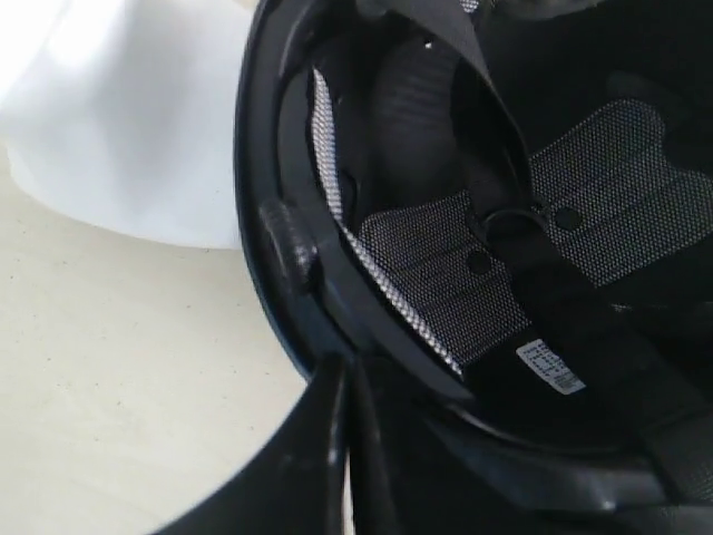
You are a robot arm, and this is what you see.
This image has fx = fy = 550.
Operator: The spot at pixel x=149, y=515 — depth? Tell me briefly.
Robot: 290 mm.
Operator: Tell me if the spot at pixel x=619, y=172 is farther away than the spot at pixel x=22, y=245.
Robot: no
Operator: Tell me the distance from the viewpoint to the spot at pixel x=231, y=338. Tell me briefly.
Robot: Around 310 mm.
Operator: The spot at pixel x=449, y=487 is less than 31 mm from camera, true?
Robot: no
Operator: Judging from the image, how far is the spot at pixel x=128, y=144 from the spot at pixel x=231, y=338? Tell me briefly.
Robot: About 118 mm, straight-line.
Operator: Checking: how far is the spot at pixel x=282, y=484 from my camera right now? Answer in a sentence.
Robot: It's about 69 mm away.
Operator: How far away from the viewer does the spot at pixel x=128, y=144 sit? Answer in a sentence.
Robot: That's 294 mm.
